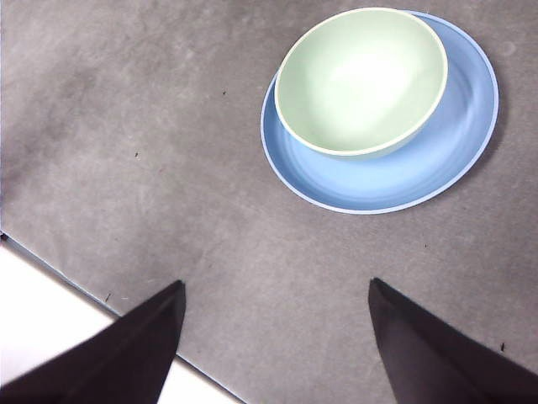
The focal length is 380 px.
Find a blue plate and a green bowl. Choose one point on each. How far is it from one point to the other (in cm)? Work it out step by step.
Blue plate: at (391, 183), depth ≈ 32.6 cm
Green bowl: at (361, 82), depth ≈ 37.2 cm
Offset across the image ≈ 10.2 cm
Depth offset = 37.2 - 32.6 = 4.6 cm
Total distance = sqrt(offset across the image^2 + depth offset^2) = sqrt(10.2^2 + 4.6^2) = 11.2 cm
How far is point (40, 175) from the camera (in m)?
0.474
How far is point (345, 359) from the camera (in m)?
0.295
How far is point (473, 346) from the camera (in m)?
0.080
